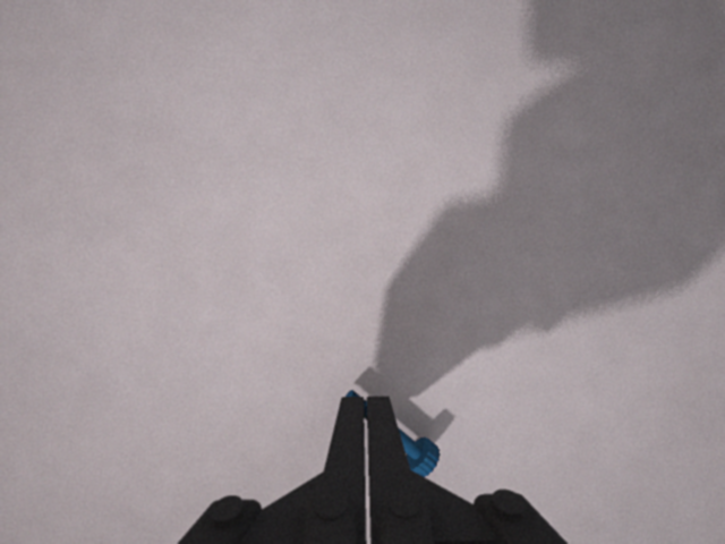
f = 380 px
Does the bolt at (417, 451) lie farther from the camera than the spot at (654, 487)? (Y/N)
N.
Under 30 centimetres from the camera, the spot at (577, 530)? (Y/N)
Y.
Depth-wise, which is further back, the spot at (1, 304) or the spot at (555, 185)?
The spot at (555, 185).
What's the range from the camera to the spot at (135, 87)?
~9.7 centimetres.
How far from the bolt at (417, 451) is the spot at (555, 185)?
~9.7 centimetres.
